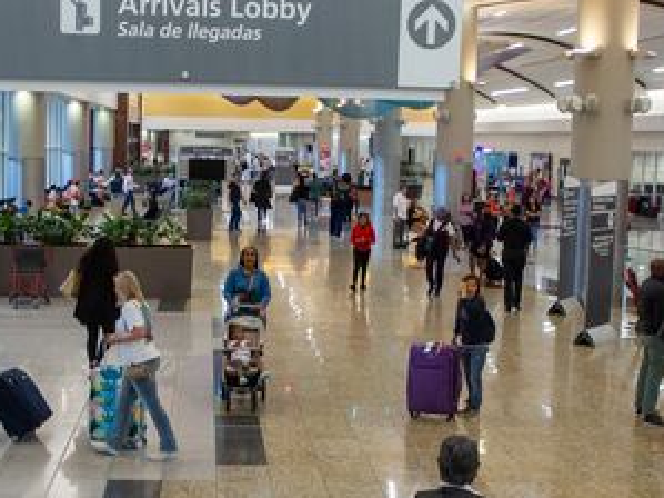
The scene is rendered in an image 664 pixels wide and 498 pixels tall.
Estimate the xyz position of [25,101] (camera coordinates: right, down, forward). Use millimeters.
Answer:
(-7399, -3567, 27746)

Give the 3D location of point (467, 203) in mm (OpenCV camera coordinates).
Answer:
(3137, -1055, 27256)

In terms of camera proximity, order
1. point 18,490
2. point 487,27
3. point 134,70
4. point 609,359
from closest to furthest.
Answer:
point 134,70 → point 18,490 → point 609,359 → point 487,27

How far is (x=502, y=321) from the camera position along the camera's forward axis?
17.0 meters

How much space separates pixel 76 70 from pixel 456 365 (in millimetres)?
5644

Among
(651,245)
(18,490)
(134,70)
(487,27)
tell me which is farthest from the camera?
(487,27)

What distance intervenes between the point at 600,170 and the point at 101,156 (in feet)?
115

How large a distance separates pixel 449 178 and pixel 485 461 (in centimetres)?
2051

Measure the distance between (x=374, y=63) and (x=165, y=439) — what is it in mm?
4054

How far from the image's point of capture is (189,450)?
30.6 feet

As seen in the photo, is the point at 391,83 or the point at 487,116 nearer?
the point at 391,83

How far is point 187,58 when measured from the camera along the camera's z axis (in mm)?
6049

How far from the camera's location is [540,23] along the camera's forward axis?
3647 centimetres

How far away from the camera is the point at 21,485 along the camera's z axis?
8.22 m

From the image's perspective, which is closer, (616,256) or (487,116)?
(616,256)

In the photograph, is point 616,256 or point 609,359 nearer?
point 609,359

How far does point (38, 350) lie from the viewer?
13.3 meters

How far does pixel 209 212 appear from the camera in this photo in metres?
28.5

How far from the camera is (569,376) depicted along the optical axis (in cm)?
1301

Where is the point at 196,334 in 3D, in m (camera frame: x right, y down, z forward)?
(-1.75, 1.10, 14.89)

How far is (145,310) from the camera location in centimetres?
898

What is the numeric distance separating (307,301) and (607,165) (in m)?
4.99

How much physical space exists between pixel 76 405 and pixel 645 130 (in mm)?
38571
